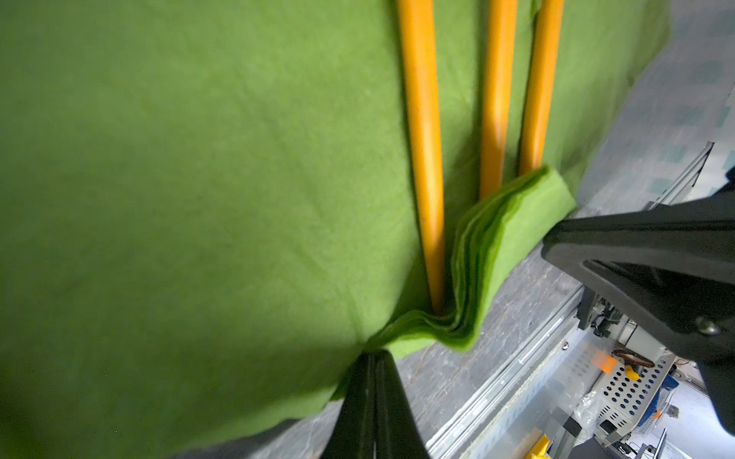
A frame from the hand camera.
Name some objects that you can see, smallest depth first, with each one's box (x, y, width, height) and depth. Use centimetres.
- orange stick: [398, 0, 47, 315], 5.1 cm
- orange stick: [479, 0, 39, 199], 6.3 cm
- orange stick: [519, 0, 45, 175], 7.6 cm
- white perforated basket: [593, 352, 82, 84], 57.3 cm

